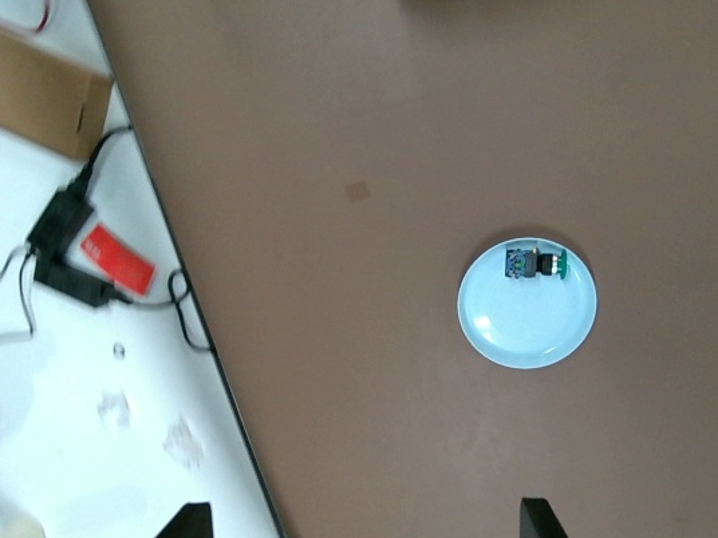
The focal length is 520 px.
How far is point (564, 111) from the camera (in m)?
0.633
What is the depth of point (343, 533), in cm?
87.6
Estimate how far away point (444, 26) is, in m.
0.623
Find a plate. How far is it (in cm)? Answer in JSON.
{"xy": [524, 324], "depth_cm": 71.9}
